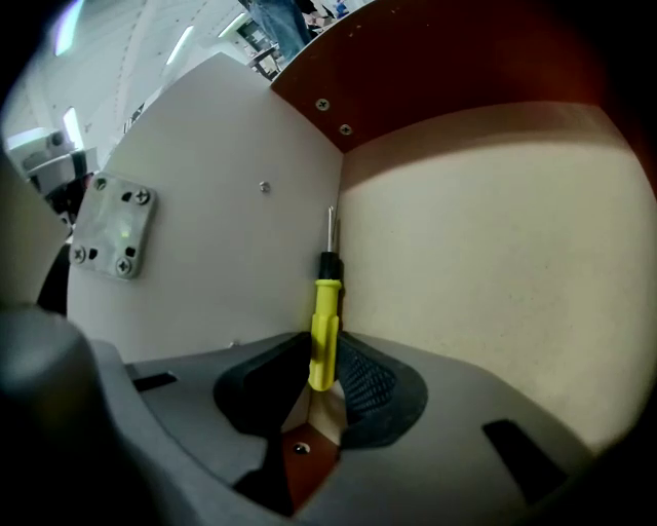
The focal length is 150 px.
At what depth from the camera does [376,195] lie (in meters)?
0.115

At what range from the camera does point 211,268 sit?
0.214ft

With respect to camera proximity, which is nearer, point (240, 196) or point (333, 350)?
point (240, 196)

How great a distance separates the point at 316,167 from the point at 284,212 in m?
0.054

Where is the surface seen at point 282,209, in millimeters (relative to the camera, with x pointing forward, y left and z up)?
(96, 27, 32)

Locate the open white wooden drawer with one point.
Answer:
(463, 73)

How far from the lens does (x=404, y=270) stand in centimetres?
9.2

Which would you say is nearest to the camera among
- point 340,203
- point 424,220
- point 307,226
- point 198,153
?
point 198,153

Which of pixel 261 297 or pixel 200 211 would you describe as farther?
pixel 261 297

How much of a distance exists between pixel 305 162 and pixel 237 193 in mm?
62

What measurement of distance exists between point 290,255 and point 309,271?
28mm

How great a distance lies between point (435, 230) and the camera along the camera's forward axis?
8.4 cm

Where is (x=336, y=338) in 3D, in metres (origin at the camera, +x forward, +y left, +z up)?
(0.108, -0.009, -0.060)

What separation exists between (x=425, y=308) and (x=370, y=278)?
0.134 ft

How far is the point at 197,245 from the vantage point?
6.1 cm

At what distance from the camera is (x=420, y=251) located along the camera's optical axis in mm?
88

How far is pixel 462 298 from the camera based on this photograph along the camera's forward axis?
0.224ft

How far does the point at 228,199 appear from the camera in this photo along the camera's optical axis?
7.1cm
